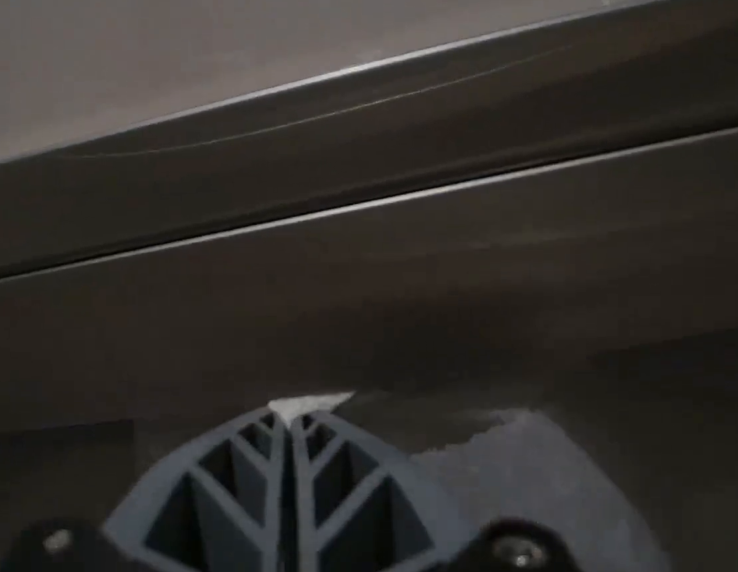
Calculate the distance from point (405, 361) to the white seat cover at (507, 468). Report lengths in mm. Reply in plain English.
Measured point to point, point (405, 361) and the white seat cover at (507, 468) are 51 millimeters apart.

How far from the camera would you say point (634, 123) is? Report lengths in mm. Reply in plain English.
Looking through the camera, point (634, 123) is about 114 millimeters away.

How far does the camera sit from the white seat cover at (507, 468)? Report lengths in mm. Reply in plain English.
Relative to the camera, the white seat cover at (507, 468) sits at a depth of 151 millimeters.

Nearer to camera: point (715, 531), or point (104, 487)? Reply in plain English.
In the comparison between point (715, 531) and point (104, 487), the closer to the camera is point (715, 531).

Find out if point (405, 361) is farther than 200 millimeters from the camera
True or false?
false

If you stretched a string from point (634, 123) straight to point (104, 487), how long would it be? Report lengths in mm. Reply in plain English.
Between point (634, 123) and point (104, 487), the distance is 154 millimeters.

